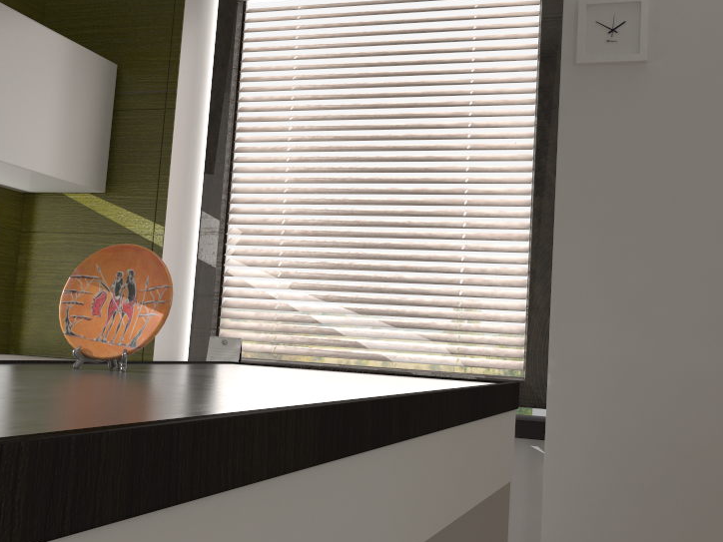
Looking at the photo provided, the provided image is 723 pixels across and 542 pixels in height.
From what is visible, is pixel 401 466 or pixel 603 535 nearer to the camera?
pixel 401 466

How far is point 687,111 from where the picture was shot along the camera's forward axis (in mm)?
2234

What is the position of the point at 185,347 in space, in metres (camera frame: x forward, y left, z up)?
(2.99, 0.59, -0.26)

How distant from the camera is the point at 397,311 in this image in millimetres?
2765

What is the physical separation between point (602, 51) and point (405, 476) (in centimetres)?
159

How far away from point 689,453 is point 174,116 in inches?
72.7

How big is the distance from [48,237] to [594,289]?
5.93ft

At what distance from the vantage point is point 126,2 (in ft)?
9.80

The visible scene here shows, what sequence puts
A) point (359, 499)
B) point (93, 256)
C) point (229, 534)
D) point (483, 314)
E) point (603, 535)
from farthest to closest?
point (483, 314) → point (603, 535) → point (93, 256) → point (359, 499) → point (229, 534)

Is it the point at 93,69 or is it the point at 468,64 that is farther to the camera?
the point at 468,64

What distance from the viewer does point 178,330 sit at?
2.95 meters

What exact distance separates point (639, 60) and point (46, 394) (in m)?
1.89

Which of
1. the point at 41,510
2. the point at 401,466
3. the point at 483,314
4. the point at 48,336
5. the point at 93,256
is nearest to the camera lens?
the point at 41,510

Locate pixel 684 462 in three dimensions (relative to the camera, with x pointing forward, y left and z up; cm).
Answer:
(216, -79, -47)

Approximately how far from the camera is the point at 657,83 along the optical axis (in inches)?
89.2

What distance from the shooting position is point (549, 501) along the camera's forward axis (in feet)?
7.40

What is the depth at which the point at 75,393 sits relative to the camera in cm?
83

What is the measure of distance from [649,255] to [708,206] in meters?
0.19

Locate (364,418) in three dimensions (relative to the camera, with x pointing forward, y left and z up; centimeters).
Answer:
(92, 0, -15)

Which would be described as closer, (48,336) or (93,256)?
(93,256)

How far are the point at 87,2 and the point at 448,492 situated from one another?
94.4 inches

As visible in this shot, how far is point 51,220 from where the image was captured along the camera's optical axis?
118 inches

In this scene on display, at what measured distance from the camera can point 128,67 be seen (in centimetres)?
296
